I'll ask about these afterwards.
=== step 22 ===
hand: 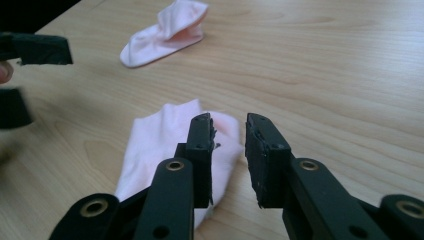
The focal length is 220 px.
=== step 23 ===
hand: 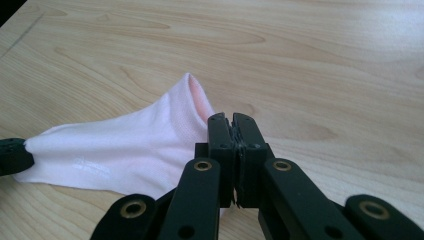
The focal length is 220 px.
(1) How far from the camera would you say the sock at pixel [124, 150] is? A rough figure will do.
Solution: 144 millimeters
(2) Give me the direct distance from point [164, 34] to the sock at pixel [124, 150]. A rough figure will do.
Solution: 127 millimeters
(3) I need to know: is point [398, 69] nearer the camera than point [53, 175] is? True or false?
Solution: True
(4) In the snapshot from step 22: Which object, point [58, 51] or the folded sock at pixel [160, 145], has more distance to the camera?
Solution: Point [58, 51]
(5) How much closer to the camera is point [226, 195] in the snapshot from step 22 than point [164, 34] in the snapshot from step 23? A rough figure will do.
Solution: 75 millimeters
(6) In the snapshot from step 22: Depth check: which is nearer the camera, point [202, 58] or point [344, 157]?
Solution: Point [344, 157]
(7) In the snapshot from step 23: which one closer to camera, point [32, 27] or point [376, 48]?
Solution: Point [376, 48]
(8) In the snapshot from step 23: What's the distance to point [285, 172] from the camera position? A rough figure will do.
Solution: 68 millimeters
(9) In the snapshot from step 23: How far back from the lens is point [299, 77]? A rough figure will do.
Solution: 152 millimeters
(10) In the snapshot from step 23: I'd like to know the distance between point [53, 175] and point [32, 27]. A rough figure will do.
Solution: 249 millimeters
